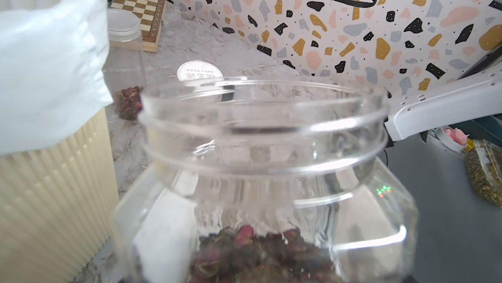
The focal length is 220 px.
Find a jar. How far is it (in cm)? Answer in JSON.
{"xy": [123, 69], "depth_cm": 32.1}
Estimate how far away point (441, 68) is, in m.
0.615
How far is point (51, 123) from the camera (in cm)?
10.6
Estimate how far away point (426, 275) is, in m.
0.406
